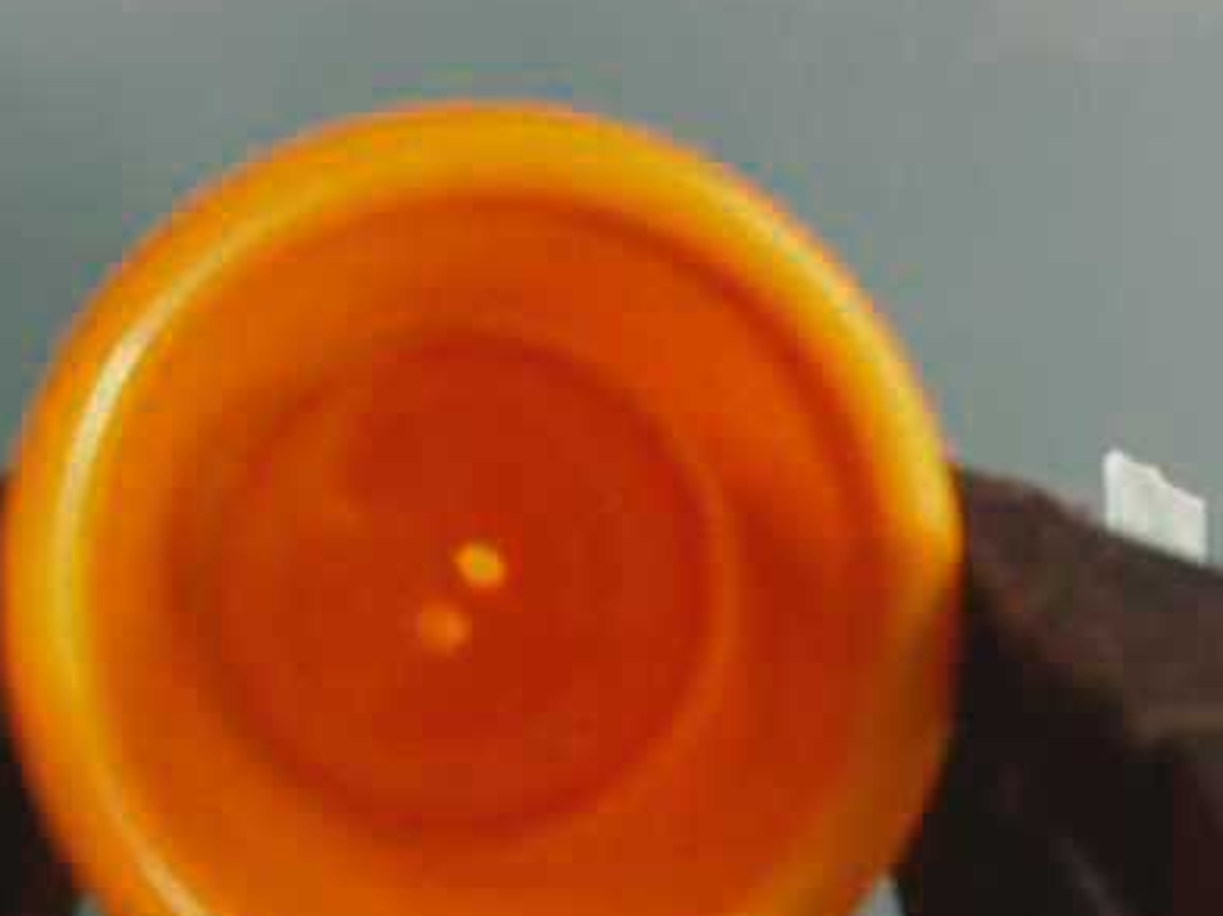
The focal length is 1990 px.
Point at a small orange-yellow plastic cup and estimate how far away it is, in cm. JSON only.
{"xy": [295, 520], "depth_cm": 15.5}
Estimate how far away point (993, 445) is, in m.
0.24
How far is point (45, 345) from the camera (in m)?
0.24
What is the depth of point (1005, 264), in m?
0.24
